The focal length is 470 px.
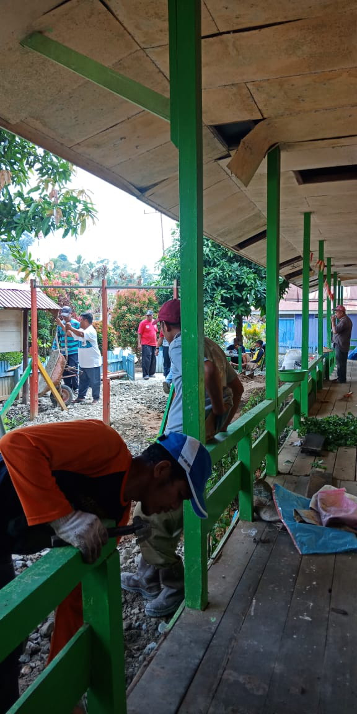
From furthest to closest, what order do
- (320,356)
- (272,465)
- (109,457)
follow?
1. (320,356)
2. (272,465)
3. (109,457)

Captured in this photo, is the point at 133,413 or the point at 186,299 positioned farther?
the point at 133,413

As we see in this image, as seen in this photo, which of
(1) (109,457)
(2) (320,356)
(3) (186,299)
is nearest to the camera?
(1) (109,457)

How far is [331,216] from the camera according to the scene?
24.5 feet

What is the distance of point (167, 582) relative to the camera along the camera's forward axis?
10.7 ft

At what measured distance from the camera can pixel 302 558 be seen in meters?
3.33

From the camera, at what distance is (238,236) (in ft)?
23.8

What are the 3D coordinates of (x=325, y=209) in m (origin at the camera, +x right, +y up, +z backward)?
(2.16, 2.17, -6.93)

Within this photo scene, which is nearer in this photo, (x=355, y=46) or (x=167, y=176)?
(x=355, y=46)

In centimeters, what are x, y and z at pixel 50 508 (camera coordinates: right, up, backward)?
(-41, -48, -151)

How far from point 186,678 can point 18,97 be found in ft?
11.0

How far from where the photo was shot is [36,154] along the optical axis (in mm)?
5680

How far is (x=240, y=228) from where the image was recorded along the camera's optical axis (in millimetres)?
6895

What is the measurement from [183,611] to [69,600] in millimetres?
810

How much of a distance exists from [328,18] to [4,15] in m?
1.67

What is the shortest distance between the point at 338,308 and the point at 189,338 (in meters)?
9.57

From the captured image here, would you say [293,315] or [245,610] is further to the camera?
[293,315]

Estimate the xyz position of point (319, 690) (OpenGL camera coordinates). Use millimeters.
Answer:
(627, -1484, -2100)

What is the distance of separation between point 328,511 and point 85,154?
11.3 feet

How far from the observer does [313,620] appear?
8.62 ft

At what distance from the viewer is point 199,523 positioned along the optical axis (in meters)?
2.63

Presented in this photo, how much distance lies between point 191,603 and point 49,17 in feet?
10.8

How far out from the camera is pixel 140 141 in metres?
3.65
